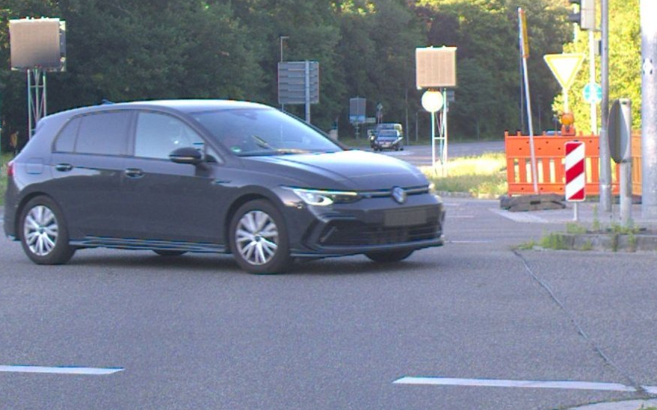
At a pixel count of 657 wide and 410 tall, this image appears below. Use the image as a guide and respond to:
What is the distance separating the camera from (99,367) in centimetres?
1435

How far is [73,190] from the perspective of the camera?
73.1 feet

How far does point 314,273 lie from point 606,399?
8.46 meters

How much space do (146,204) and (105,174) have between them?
720 millimetres

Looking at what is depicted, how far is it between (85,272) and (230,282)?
219 centimetres

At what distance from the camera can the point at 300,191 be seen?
829 inches

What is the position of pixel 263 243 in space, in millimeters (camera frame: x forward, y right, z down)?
(21062, -533, 316)

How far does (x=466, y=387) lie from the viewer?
43.0ft

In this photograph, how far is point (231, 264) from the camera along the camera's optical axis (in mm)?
21090

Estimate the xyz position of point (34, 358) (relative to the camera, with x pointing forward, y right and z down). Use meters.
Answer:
(14.86, -1.71, 0.89)

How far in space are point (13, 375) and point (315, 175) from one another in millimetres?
7590

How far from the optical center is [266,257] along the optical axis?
2102 centimetres

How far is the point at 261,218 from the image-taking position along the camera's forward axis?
2102 cm

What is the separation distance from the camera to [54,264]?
2283 cm

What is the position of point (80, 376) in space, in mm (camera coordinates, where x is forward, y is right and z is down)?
(13944, -1352, 924)

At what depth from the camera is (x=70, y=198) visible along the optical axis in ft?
73.7
